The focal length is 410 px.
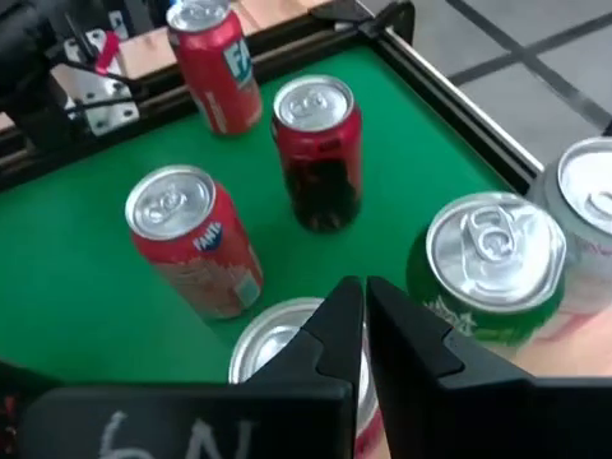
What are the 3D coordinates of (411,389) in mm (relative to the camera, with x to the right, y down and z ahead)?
(18, 27, 68)

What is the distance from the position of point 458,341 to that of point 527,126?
170.6 cm

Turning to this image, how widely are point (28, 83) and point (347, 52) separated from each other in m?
0.331

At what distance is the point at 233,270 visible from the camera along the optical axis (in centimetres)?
28.2

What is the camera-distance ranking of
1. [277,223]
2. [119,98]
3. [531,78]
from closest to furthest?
[277,223] < [119,98] < [531,78]

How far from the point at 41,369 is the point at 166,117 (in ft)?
0.888

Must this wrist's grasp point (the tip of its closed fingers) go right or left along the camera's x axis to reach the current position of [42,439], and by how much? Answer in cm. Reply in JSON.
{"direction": "left", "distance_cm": 3.9}

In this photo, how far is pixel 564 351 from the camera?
0.815ft

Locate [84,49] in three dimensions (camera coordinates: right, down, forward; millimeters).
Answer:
(-246, -202, 474)

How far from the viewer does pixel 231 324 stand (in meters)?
0.334

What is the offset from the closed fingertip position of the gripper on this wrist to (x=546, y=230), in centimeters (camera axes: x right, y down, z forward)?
(7.8, -1.8, 4.9)

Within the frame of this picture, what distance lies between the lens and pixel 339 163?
0.956ft

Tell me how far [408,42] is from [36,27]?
0.400 meters

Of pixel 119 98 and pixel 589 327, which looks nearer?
pixel 589 327

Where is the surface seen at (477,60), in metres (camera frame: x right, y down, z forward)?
(0.747, -0.734, 1.750)

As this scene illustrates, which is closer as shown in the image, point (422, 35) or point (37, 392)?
point (37, 392)

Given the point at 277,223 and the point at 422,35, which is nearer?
the point at 277,223

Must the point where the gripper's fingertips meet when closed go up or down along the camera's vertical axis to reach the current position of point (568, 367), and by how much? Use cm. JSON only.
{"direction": "down", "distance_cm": 6.7}

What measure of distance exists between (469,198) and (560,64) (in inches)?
76.52

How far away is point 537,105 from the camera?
157.0 cm

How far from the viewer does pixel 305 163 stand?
287 millimetres

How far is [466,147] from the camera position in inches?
15.84

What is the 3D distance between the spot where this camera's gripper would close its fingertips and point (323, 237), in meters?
0.257

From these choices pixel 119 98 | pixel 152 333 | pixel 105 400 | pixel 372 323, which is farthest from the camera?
pixel 119 98

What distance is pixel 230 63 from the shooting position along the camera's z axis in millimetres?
373

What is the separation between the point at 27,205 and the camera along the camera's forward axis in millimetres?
429

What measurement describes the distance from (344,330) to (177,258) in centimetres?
19.0
